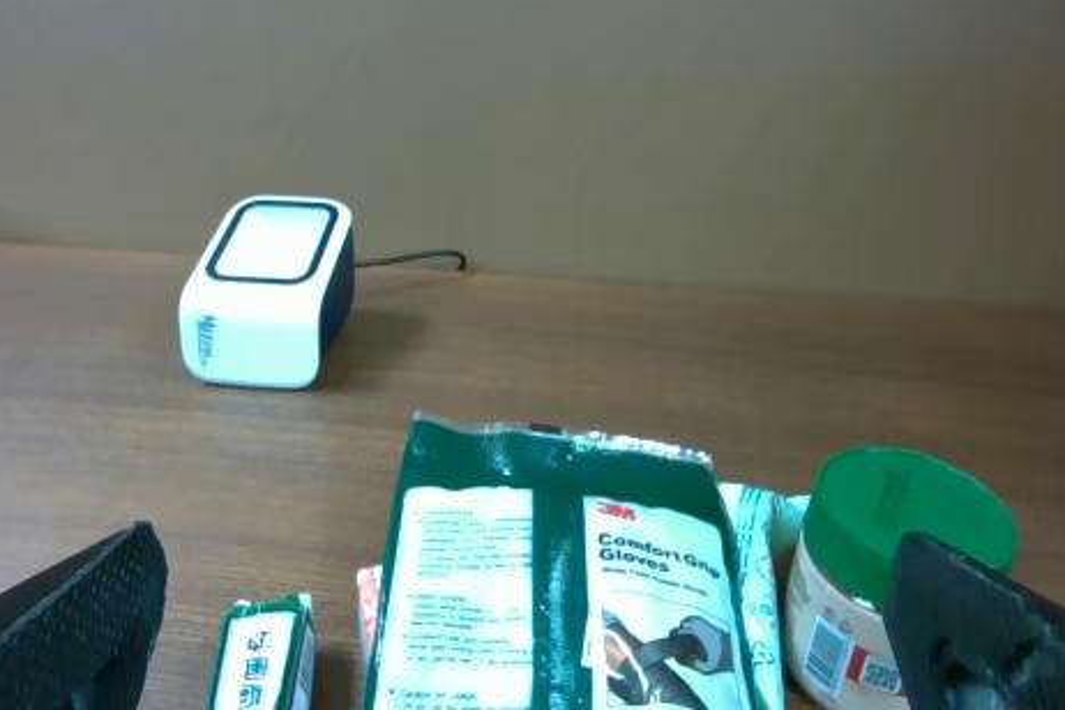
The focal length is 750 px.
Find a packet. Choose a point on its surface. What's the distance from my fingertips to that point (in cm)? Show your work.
Where the fingertips would meet: pixel (523, 567), depth ~ 9.5 cm
Packet: pixel (561, 605), depth ~ 25.6 cm
Forward = object depth - fingertip depth = 25.6 - 9.5 = 16.1 cm
Right of the fingertips ~ 1.3 cm
Down from the fingertips ~ 7.3 cm
Total distance = sqrt(forward**2 + right**2 + down**2) = sqrt(16.1**2 + 1.3**2 + 7.3**2) = 17.7 cm
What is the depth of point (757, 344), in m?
0.533
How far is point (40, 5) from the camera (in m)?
0.587
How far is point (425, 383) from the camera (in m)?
0.480
